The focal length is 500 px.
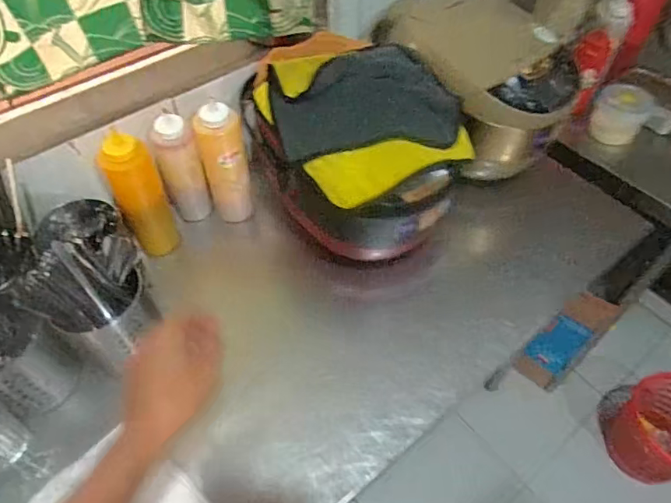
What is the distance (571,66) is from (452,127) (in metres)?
0.285

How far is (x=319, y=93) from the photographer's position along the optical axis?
2.321 ft

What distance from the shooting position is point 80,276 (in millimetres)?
669

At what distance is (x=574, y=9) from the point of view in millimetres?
1072

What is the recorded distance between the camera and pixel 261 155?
2.884 feet

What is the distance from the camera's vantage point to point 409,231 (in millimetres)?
737

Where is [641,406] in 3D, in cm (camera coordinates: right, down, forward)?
(86.5, 44.0, 141.2)

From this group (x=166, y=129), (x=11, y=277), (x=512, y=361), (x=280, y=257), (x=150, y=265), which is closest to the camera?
(x=11, y=277)

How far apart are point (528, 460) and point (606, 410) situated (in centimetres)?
28.6

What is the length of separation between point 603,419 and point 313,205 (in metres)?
1.200

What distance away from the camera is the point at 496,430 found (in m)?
1.478

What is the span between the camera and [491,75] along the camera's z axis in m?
0.783

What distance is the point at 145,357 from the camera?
0.451 m

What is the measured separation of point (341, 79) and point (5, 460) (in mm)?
673

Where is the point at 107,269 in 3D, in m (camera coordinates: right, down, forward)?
(-0.320, 0.026, 0.700)

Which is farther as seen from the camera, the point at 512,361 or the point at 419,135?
the point at 512,361

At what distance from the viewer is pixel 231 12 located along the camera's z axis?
0.775 meters

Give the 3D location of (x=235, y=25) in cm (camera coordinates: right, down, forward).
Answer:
(-15.9, -35.9, 79.1)

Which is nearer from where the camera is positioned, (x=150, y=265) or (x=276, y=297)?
(x=150, y=265)

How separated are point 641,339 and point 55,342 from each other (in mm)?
1458

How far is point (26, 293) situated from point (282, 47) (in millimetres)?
524

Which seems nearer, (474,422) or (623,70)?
(623,70)

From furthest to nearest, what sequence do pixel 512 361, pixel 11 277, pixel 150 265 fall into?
pixel 512 361 > pixel 150 265 > pixel 11 277
